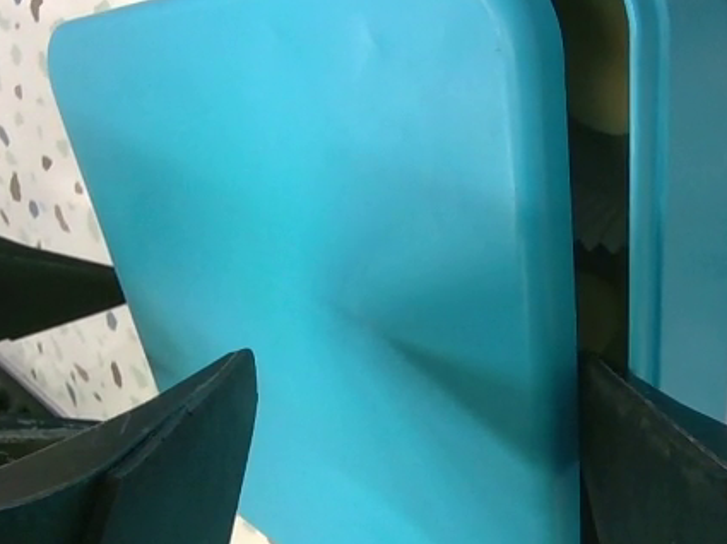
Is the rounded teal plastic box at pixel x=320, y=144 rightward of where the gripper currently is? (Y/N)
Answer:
N
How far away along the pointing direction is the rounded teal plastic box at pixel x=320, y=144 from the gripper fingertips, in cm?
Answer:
3.5 centimeters
